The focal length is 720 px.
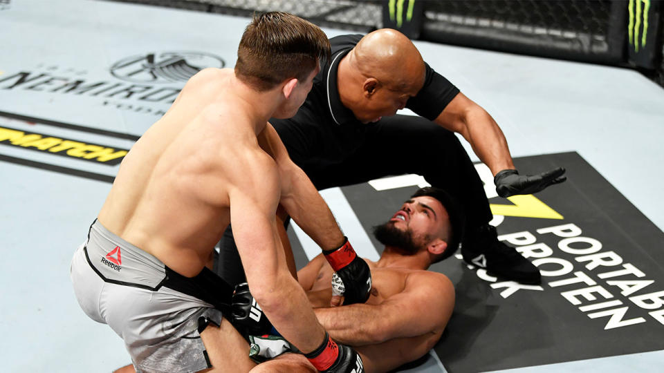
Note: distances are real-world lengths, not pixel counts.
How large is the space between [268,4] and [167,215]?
4.51 metres

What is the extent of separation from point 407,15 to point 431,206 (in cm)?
294

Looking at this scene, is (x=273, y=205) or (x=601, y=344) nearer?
(x=273, y=205)

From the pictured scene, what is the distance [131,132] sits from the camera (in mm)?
4371

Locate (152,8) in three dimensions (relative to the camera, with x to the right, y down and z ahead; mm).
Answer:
(-1581, -1569, 6320)

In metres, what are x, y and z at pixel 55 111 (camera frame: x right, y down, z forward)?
(-1.77, -0.48, 4.60)

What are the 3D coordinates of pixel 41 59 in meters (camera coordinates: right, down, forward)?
(-2.16, -0.95, 5.34)

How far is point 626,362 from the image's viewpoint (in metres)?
2.68

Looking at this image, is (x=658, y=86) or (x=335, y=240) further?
(x=658, y=86)

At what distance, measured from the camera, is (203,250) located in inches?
85.9

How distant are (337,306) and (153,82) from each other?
2.96 metres

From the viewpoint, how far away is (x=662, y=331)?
2.82 metres

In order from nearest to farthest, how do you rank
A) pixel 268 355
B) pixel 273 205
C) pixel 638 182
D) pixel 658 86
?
pixel 273 205 → pixel 268 355 → pixel 638 182 → pixel 658 86

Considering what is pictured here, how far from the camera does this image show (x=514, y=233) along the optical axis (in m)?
3.50

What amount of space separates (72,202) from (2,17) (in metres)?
3.11

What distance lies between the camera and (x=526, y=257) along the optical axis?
131 inches

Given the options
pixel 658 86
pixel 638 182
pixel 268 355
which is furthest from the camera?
pixel 658 86

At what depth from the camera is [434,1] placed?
5766 millimetres

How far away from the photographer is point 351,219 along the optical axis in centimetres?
363

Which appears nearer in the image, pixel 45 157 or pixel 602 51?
pixel 45 157

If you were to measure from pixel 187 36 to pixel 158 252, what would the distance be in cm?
395

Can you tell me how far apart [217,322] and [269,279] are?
0.50 metres

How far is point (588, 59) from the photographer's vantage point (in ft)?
17.4
